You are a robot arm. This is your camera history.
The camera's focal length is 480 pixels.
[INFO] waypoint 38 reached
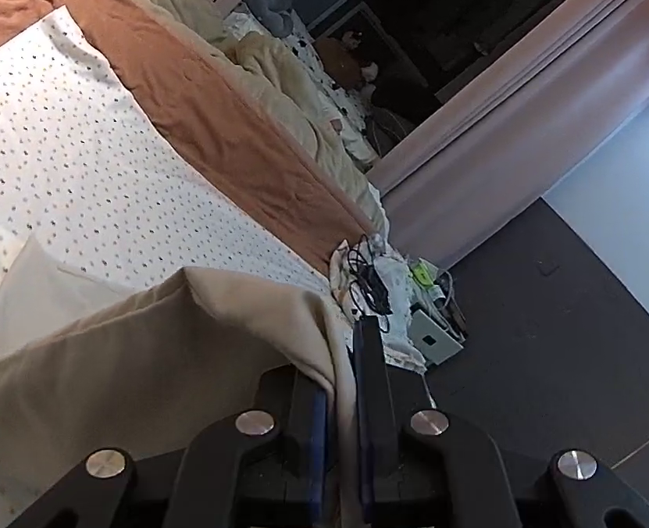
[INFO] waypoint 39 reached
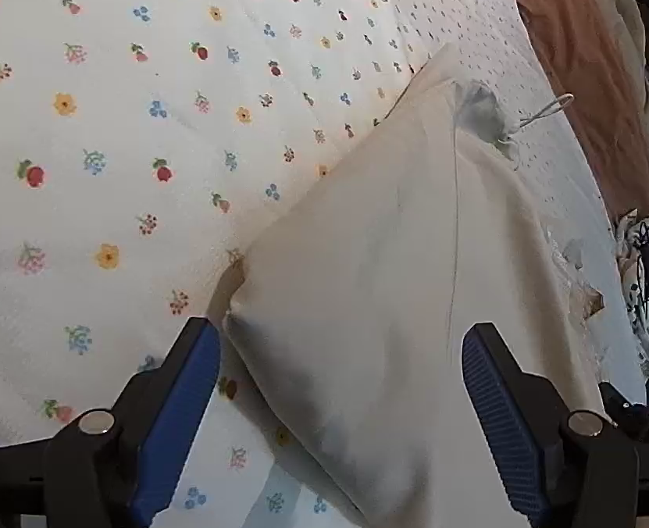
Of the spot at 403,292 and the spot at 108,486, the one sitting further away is the spot at 403,292.
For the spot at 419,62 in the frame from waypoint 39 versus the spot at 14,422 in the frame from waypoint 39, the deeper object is the spot at 419,62 in the frame from waypoint 39.
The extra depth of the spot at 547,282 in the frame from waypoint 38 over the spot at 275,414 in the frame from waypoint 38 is 1.8 m.
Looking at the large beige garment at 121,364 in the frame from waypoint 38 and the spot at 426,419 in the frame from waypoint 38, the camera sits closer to the spot at 426,419 in the frame from waypoint 38.
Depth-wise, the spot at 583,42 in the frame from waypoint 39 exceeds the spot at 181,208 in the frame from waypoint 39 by 0.6 m.
